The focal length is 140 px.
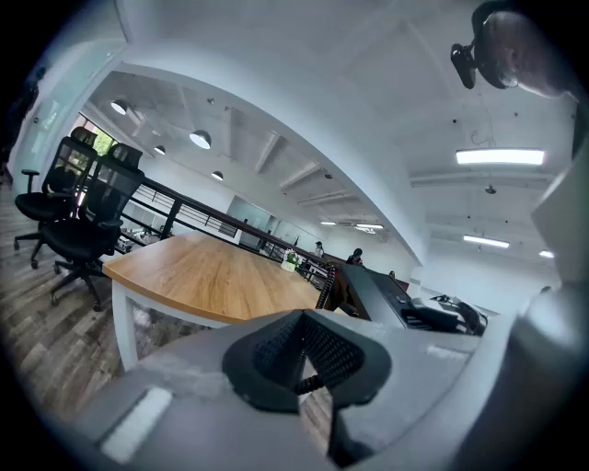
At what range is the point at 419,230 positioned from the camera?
3170 mm

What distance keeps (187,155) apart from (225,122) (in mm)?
2924

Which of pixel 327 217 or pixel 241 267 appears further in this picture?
pixel 327 217

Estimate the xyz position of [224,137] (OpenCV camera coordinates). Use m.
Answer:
(-2.488, -3.449, 3.888)

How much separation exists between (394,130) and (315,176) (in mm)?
2787

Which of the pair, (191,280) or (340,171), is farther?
(340,171)

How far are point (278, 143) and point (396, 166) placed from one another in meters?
3.19

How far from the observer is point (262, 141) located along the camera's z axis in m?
3.75

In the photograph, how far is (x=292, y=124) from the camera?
1.34 meters

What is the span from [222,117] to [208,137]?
1.49 metres

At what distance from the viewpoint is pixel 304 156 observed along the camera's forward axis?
3.80m

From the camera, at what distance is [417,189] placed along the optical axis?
2751mm

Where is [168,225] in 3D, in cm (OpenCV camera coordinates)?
(-118.9, -10.5, 103.2)

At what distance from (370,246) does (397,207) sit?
11.028 ft

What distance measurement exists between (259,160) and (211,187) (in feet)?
8.34

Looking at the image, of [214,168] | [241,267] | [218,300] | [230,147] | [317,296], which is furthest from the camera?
[214,168]

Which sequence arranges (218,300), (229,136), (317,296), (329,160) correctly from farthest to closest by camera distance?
1. (229,136)
2. (329,160)
3. (317,296)
4. (218,300)

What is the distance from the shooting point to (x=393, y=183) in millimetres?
2396

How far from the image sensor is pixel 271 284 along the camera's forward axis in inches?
28.10

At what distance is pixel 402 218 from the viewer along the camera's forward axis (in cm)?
261.6

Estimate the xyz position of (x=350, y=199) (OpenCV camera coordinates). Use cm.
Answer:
(189.6, -133.6, 461.8)

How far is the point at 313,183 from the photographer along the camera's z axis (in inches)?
189.36

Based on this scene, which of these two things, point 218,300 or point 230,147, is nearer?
point 218,300
